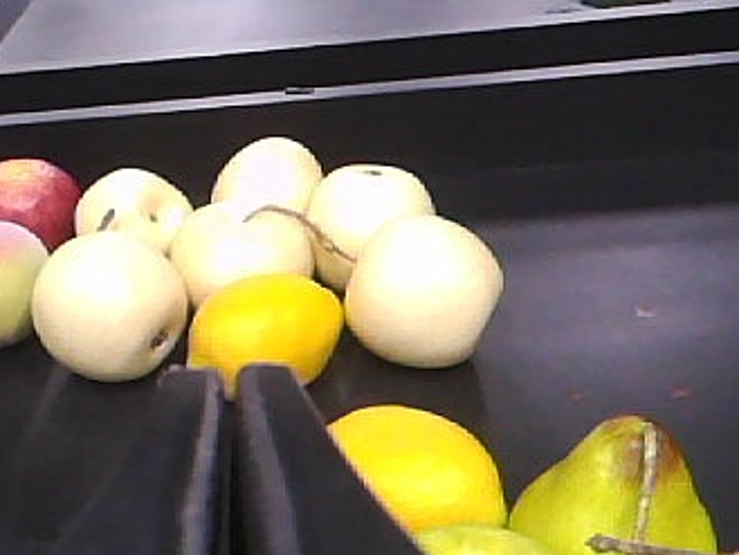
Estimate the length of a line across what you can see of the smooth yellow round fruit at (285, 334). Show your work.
Actual size ~ 8.1 cm
Endpoints: (189, 334), (340, 334)
Size in pixels = 340 - 189 = 151 px
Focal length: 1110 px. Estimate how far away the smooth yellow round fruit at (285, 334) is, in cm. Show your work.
Depth = focal length * actual size / size in pixels = 1110 * 8.1 / 151 = 59.5 cm
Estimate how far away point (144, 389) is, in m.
0.622
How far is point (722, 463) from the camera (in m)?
0.514
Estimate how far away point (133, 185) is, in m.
0.703
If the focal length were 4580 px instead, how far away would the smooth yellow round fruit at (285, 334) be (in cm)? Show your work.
Depth = focal length * actual size / size in pixels = 4580 * 8.1 / 151 = 245.7 cm
